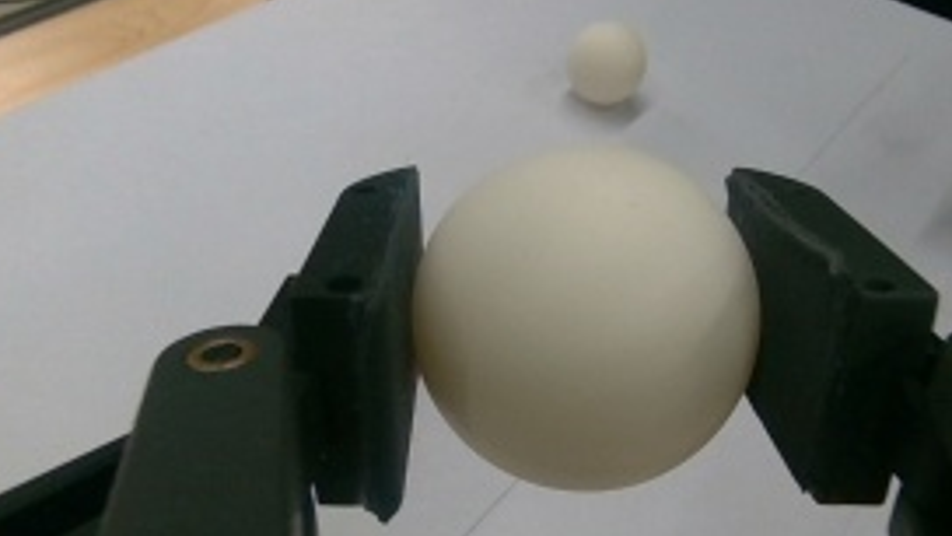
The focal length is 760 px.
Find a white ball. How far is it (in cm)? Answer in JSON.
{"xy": [589, 359], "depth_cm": 8.8}
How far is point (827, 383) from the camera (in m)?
0.083
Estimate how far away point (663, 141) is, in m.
0.376
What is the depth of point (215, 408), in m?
0.069
